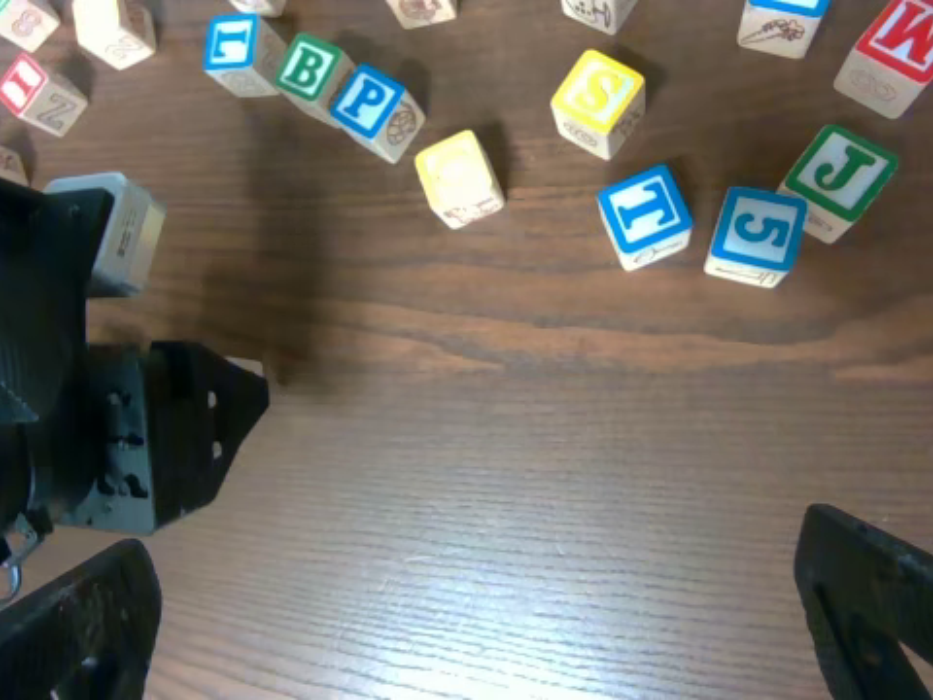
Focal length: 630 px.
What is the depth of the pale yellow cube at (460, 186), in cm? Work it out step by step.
Real span ~ 3.9 cm
Edge pixels: (441, 141), (474, 220)
Span in the image = sqrt((474 - 441)**2 + (220 - 141)**2) = 86 px
Distance from the camera = focal length * real span / span in the image = 630 * 3.9 / 86 = 28.6 cm
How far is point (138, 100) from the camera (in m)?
0.379
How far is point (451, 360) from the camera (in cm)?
30.5
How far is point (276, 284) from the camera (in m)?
0.337
